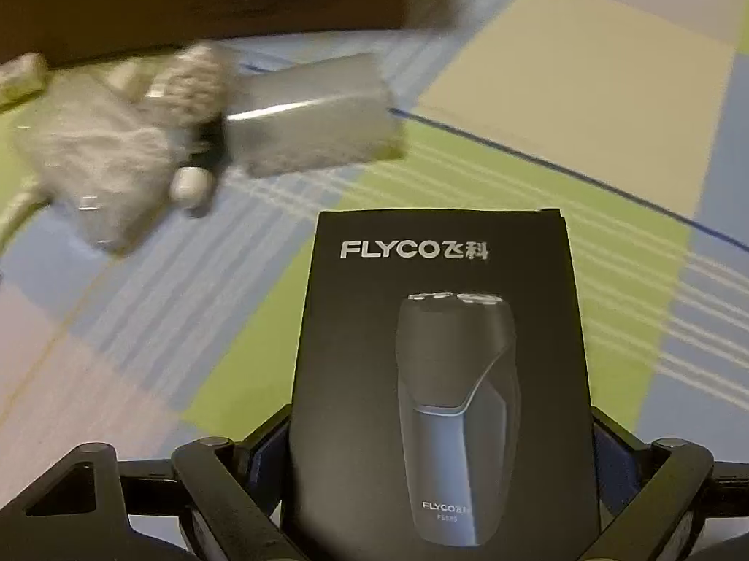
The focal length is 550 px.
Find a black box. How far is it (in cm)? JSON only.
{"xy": [440, 440], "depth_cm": 11.2}
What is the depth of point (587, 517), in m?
0.104
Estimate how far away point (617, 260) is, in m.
0.220
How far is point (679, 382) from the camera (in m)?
0.193
